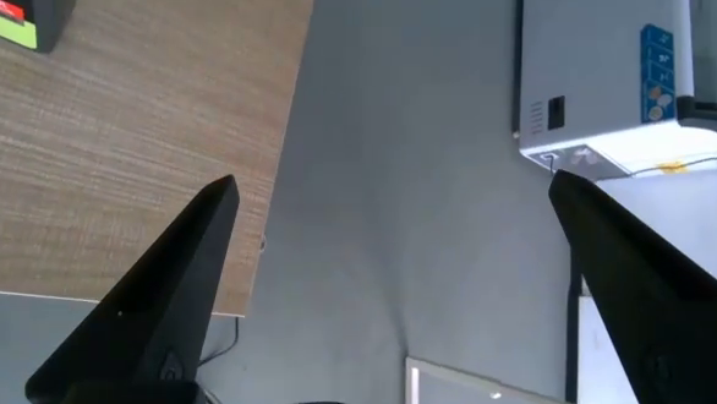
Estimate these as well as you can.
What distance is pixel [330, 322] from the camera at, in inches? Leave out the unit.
46.4

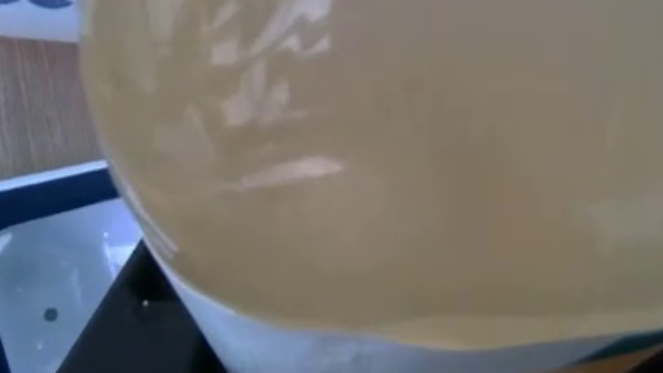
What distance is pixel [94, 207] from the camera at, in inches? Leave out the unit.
7.5

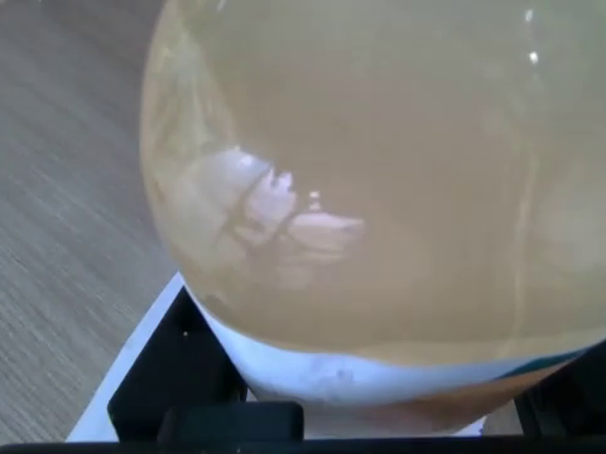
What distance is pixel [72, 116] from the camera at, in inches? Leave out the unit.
14.4

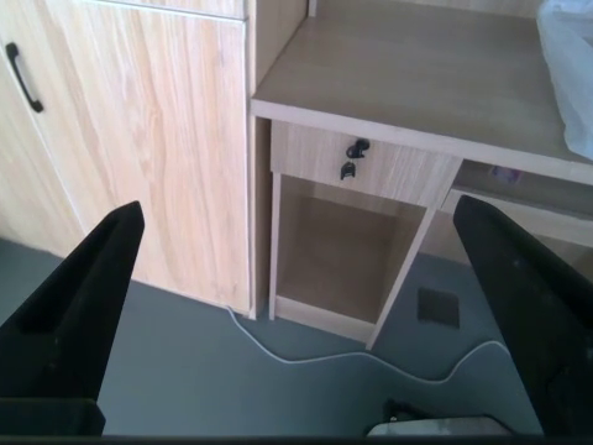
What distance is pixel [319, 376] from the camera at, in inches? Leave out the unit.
39.2

